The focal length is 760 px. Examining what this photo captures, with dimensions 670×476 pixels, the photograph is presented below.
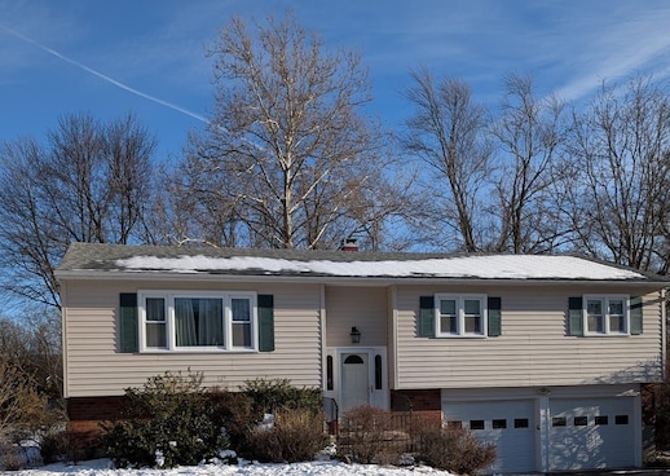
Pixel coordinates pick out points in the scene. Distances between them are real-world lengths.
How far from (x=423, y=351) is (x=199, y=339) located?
213 inches

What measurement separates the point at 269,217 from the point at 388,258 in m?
10.1

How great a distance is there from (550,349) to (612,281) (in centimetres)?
242

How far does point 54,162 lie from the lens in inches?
1374

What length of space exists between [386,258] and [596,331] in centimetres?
593

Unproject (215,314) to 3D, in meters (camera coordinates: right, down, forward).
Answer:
(-2.68, 1.73, 17.29)

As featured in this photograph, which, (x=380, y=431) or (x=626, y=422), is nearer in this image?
(x=380, y=431)

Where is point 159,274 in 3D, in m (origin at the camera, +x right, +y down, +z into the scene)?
(-3.75, 0.79, 16.54)

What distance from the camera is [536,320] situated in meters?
19.5

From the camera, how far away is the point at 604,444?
20.8 metres

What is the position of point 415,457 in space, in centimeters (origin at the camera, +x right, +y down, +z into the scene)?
(158, 429, 1491)

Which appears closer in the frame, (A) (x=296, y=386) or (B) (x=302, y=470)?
(B) (x=302, y=470)

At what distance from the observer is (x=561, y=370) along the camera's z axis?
19601 mm

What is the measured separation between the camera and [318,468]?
13.3 meters

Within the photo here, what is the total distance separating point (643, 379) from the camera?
66.3 feet

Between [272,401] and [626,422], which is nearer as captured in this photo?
[272,401]

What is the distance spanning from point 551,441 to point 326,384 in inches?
260

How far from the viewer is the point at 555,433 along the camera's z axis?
2043cm

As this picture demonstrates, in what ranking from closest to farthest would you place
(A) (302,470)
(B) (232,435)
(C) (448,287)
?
(A) (302,470) < (B) (232,435) < (C) (448,287)

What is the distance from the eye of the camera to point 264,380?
17.1 meters

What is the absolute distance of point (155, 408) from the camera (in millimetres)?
15380

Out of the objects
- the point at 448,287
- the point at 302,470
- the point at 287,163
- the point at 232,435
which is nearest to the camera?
the point at 302,470

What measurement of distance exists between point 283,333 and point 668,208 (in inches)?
791
